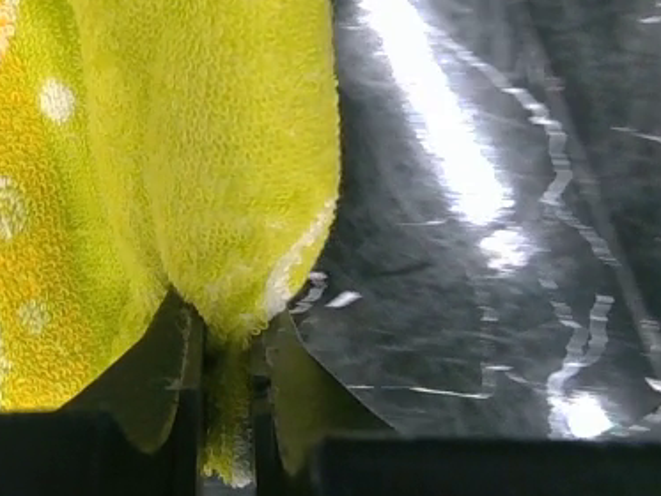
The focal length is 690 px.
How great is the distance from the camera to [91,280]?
141 millimetres

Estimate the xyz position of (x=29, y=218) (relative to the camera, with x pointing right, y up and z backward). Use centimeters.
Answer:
(-6.3, 0.6, -13.7)

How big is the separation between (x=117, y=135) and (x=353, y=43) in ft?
0.171

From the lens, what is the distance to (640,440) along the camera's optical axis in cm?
18.1

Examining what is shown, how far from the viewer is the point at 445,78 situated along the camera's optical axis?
14.6 cm

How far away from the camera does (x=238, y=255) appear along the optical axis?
0.116 metres

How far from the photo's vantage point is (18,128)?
131 mm

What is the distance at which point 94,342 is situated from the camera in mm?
146

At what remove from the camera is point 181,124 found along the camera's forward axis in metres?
0.114

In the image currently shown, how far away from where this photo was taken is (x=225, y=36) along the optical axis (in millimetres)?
108

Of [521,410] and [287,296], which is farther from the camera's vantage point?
[521,410]

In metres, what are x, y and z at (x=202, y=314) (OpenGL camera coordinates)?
(-0.022, -0.012, -0.119)

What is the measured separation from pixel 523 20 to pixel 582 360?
81mm

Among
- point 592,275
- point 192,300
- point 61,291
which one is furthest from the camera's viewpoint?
point 592,275

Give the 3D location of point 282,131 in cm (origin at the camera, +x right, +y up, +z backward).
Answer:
(-0.8, 1.9, -11.2)

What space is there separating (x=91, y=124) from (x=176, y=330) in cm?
4.5

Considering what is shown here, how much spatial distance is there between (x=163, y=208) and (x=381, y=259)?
58mm

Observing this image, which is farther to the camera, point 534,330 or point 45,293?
point 534,330

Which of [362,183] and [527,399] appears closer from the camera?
[362,183]

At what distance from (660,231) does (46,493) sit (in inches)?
5.95

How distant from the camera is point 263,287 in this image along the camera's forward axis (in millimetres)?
118

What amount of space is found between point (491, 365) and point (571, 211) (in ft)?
0.134

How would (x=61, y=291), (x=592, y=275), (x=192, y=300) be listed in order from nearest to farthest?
(x=192, y=300), (x=61, y=291), (x=592, y=275)
